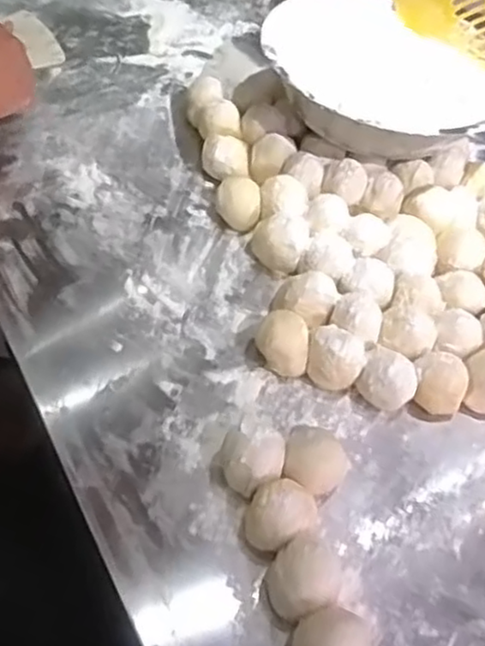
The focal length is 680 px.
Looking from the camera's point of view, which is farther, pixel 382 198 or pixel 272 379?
pixel 382 198

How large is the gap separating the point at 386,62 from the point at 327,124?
0.308 ft

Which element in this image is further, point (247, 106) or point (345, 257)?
point (247, 106)

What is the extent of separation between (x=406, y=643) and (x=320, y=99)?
0.479 m

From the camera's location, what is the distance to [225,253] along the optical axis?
0.715m

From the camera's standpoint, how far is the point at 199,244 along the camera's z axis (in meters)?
0.717

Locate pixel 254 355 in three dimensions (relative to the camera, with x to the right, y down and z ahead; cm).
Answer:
(1.1, 3.0, 65.1)

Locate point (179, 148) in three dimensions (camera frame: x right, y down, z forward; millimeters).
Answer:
(-75, -208, 795)

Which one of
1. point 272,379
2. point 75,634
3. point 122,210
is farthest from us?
point 75,634

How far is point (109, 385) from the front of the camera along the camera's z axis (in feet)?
1.999

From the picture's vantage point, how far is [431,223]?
2.386ft

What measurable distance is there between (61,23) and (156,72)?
159 mm

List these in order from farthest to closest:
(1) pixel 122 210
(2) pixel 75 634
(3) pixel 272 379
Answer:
(2) pixel 75 634, (1) pixel 122 210, (3) pixel 272 379

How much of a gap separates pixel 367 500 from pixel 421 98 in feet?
1.337

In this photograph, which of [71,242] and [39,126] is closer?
[71,242]

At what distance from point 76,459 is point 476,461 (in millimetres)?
354

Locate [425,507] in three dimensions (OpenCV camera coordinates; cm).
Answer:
(15.4, 15.6, 59.8)

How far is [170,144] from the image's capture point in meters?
0.795

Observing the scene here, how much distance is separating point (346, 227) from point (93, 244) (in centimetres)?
26.3

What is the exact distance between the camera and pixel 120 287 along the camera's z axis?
2.202ft

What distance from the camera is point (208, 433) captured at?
0.600 meters

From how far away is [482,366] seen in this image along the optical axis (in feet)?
2.087

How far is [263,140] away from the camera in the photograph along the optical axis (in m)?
0.747
